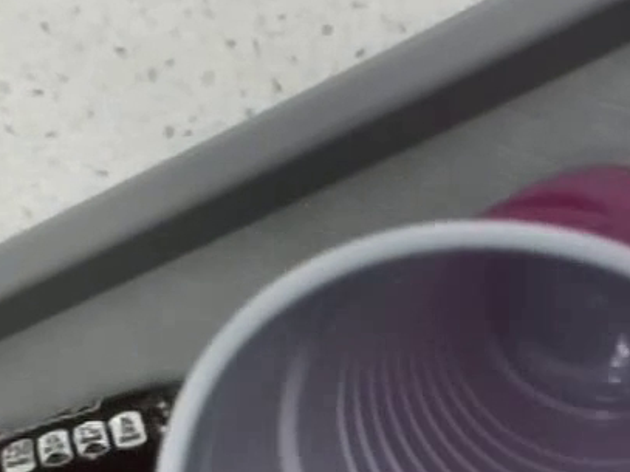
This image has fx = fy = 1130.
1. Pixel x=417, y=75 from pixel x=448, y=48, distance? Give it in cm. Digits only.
0.8
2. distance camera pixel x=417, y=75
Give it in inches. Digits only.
9.1
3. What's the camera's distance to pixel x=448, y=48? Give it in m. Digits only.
0.227
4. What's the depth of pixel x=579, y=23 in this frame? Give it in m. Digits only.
0.219
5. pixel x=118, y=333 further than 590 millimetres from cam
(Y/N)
N
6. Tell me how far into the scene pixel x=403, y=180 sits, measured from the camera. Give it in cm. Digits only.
25.4
